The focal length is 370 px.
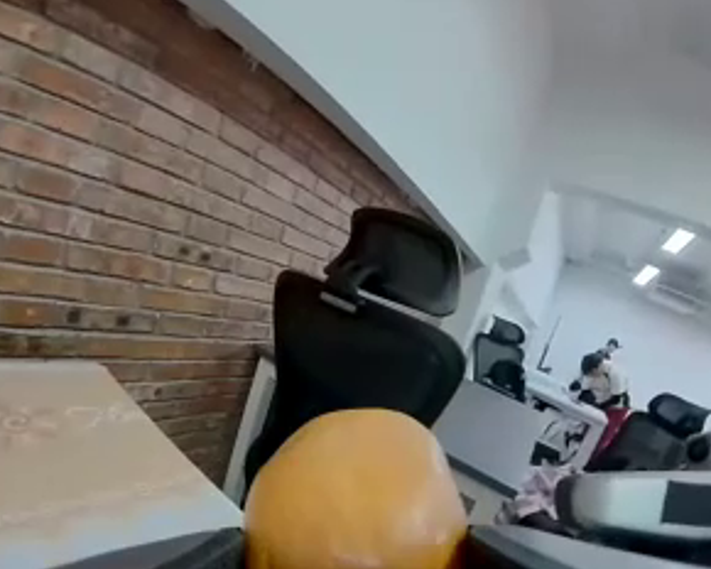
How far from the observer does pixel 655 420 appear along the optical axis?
1334 mm

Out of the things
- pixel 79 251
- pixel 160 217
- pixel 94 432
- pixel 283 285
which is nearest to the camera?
pixel 94 432

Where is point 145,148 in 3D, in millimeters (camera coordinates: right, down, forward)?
(-424, -290, 699)

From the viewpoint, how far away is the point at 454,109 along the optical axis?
1449 millimetres

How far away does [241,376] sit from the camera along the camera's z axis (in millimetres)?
1091

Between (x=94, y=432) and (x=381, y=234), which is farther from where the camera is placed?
(x=381, y=234)

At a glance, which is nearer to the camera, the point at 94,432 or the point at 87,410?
the point at 94,432

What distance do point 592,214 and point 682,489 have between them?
542.4cm

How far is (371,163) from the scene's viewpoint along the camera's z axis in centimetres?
132.5

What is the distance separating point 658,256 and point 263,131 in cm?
591.8

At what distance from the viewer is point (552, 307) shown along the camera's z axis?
5.574 meters

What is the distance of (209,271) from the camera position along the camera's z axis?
90.9 cm

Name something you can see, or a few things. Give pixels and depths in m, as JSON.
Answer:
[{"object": "orange round fruit", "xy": [354, 548], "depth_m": 0.069}]

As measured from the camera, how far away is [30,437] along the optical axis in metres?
0.323

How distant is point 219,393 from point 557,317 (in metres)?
5.771

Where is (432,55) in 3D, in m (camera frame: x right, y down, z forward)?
(0.261, -0.803, 1.208)

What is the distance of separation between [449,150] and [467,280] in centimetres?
117.9

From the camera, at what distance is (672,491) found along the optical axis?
114 mm
